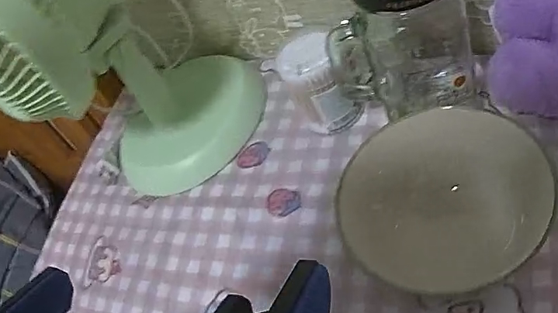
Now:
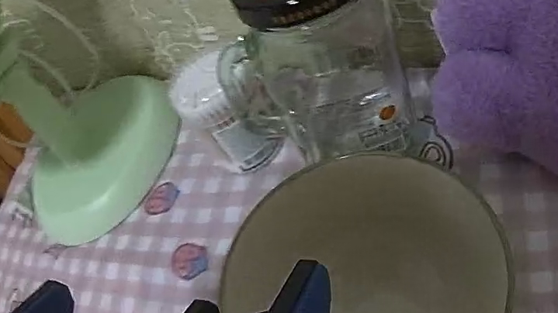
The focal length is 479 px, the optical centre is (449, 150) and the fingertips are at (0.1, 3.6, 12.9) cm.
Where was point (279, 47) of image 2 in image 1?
[381, 28]
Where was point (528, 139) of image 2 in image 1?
out of view
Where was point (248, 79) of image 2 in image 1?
[349, 53]
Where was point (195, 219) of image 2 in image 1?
[287, 170]
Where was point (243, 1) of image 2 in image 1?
out of view
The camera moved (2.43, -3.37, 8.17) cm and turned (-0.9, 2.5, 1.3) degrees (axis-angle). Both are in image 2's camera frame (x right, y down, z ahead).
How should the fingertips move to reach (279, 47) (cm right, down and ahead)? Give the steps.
In image 1: (381, 28)
Lens distortion: too large to triangulate
Estimated depth ≈ 20.8 cm
Right of the camera ≈ -7.9 cm
Down from the camera ≈ -4.7 cm
From the fingertips = (right, down, depth) − fingertips = (-7.9, -4.7, 20.8) − (0.1, 3.6, 12.9) = (-8.0, -8.3, 7.9) cm
Is that point where the fingertips would close? no
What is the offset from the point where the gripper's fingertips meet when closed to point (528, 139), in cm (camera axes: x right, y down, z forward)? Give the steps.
In image 1: out of view, so can't triangulate
Estimated depth ≈ 26.3 cm
Right of the camera = (x − centre x) × depth ÷ focal length = (528 − 449) × 26.3 ÷ 479 = 4.3 cm
Down from the camera = (y − centre y) × depth ÷ focal length = (139 − 150) × 26.3 ÷ 479 = -0.6 cm
From the fingertips = (right, down, depth) − fingertips = (4.3, -0.6, 26.3) − (0.1, 3.6, 12.9) = (4.2, -4.2, 13.4) cm
Is that point where the fingertips would close? no
